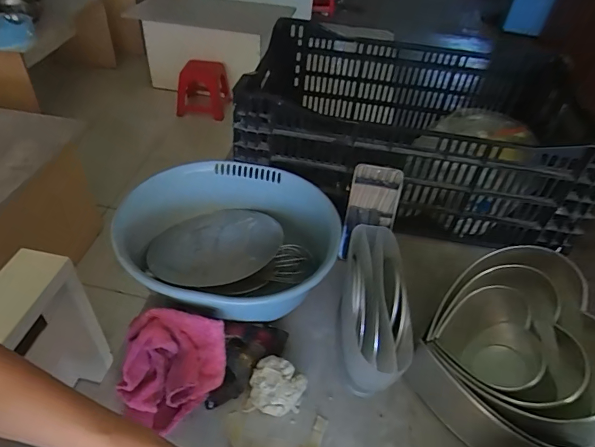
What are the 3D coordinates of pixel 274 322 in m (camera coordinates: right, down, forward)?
(-0.033, 0.138, 0.580)

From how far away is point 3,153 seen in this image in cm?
123.4

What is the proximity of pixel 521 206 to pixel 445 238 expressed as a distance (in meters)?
0.14

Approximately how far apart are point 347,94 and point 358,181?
391 mm

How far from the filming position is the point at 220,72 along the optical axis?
2301mm

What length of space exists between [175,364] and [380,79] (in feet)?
2.57

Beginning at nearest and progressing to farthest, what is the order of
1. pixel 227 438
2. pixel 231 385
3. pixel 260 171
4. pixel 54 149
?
pixel 227 438
pixel 231 385
pixel 260 171
pixel 54 149

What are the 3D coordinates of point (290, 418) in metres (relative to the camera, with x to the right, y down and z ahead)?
(-0.009, 0.238, 0.508)

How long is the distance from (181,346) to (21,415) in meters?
0.21

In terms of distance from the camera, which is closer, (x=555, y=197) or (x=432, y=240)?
(x=555, y=197)

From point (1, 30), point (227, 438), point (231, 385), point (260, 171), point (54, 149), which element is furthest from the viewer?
point (1, 30)

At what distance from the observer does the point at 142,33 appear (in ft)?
7.71

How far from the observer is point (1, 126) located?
1270 mm

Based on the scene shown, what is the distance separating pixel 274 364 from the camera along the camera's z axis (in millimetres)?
520

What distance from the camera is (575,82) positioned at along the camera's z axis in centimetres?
88.6

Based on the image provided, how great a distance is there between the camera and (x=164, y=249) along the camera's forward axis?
648 mm

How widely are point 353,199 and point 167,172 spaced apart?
1.054 ft

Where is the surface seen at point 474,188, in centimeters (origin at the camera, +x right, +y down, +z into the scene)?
(28.6, -5.6, 69.3)

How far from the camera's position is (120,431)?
35.5cm

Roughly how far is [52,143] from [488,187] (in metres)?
1.23

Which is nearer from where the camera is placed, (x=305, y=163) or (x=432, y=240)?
(x=305, y=163)

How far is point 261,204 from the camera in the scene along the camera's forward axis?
701mm

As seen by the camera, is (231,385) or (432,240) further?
(432,240)
